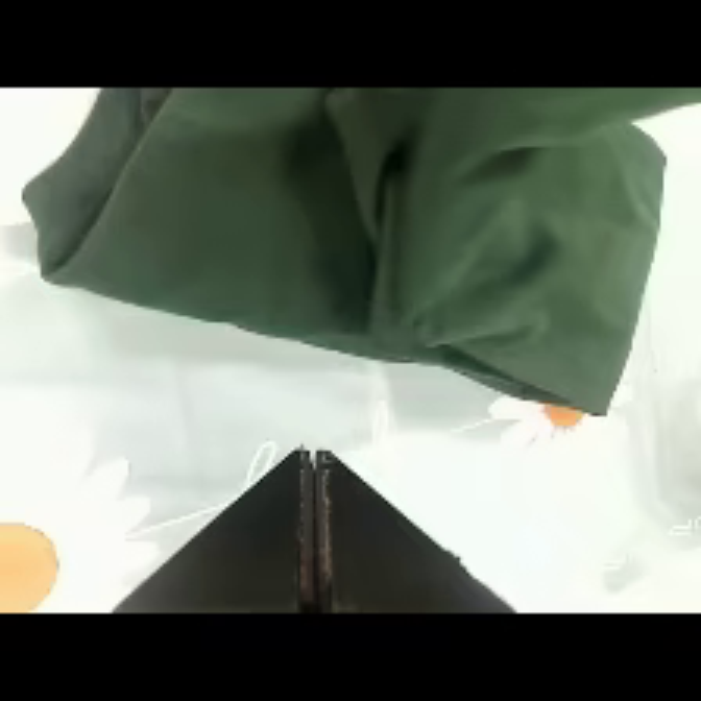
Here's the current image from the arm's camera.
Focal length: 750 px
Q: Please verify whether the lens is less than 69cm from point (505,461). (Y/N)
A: Y.
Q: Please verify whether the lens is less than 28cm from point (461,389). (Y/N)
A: N.
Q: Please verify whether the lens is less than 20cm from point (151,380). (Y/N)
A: N.
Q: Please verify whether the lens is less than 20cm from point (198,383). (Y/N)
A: N.
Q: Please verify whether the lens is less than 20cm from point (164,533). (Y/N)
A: N.
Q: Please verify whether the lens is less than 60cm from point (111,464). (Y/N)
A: Y.
